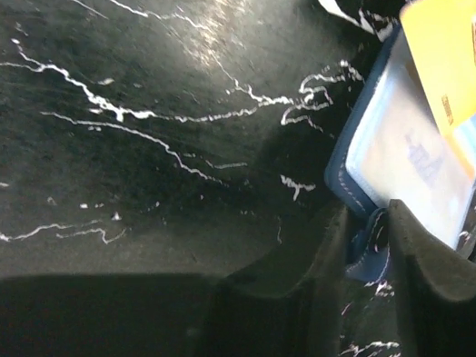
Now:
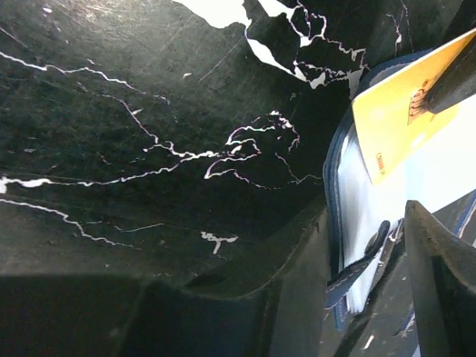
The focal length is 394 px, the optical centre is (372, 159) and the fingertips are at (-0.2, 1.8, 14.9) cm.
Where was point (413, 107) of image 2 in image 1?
out of view
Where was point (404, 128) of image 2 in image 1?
[472, 69]
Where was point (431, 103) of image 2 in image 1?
out of view
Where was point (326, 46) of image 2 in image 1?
out of view
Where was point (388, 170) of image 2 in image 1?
[457, 120]
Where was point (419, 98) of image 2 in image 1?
out of view
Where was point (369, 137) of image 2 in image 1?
[429, 71]
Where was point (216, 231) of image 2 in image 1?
[295, 176]
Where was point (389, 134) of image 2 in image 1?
[454, 75]
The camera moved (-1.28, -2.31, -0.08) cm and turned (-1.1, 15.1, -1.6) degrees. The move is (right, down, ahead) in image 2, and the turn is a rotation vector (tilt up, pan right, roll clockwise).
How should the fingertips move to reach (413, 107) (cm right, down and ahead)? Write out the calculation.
Match in image 1: out of view, so can't triangulate
Depth: about 14.2 cm
Right of the camera = (x - centre x) * depth / focal length = (413 - 372) * 14.2 / 394 = 1.5 cm
Down from the camera = (y - centre y) * depth / focal length = (107 - 159) * 14.2 / 394 = -1.9 cm
Offset = (right, down, depth) - fingertips = (1.5, -1.9, 14.2) - (-0.2, 1.8, 14.9) = (1.7, -3.7, -0.7) cm
Between the fingers? no
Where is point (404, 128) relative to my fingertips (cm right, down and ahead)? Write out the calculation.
Match in image 1: (472, 69)
Lens distortion: small
Corrected for the turn = (472, 69) rotated by (1.1, -15.1, 1.6) degrees = (369, 65)
Disparity in y = 65 - 128 = -63 px
Pixels from centre = 65 - 159 = -94 px
Depth = (focal length * move down - pixels from centre * move ahead) / disparity = (394 * (-2.31) - (-94) * (-0.08)) / (-63) = (-910.14 - 7.52) / (-63) = -917.66 / (-63) = 14.6 cm
Right of the camera = (x - centre x) * depth / focal length = (404 - 372) * 14.6 / 394 = 1.2 cm
Down from the camera = (y - centre y) * depth / focal length = (128 - 159) * 14.6 / 394 = -1.1 cm
Offset = (right, down, depth) - fingertips = (1.2, -1.1, 14.6) - (-0.2, 1.8, 14.9) = (1.4, -2.9, -0.3) cm
Between the fingers? no
